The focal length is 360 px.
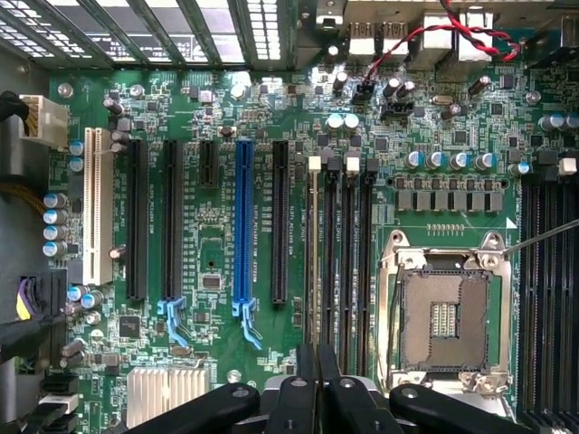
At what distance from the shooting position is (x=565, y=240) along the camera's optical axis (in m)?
0.204

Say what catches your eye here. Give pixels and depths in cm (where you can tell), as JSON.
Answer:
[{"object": "ram", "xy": [314, 262]}, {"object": "open CPU socket", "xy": [443, 317], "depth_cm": 20.6}]

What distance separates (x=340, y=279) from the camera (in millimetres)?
206

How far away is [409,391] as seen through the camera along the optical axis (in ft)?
0.312

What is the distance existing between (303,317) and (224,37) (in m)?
0.156

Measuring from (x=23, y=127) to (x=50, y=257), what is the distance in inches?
2.92

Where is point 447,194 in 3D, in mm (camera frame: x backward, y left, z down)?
(-203, -91, -15)

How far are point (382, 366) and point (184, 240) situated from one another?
137mm

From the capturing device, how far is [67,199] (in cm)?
20.6

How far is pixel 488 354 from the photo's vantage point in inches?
8.11

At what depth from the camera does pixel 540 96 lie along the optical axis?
20.6 centimetres

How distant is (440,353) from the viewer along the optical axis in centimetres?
20.5

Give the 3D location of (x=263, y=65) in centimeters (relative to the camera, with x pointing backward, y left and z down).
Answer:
(-20.2, 1.4, -8.9)

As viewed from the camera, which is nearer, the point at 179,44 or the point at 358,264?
the point at 179,44

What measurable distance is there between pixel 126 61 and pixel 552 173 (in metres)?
0.241

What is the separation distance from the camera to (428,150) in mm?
207

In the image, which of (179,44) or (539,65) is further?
(539,65)
